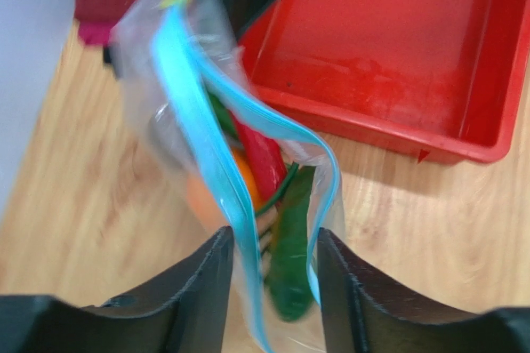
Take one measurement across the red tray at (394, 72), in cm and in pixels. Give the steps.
Real size ≈ 28.3 cm
Edges: (253, 81), (522, 81)
Size in pixels = 522 - 253 = 269 px
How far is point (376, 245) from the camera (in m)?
0.380
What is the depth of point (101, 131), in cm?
42.6
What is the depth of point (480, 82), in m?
0.389
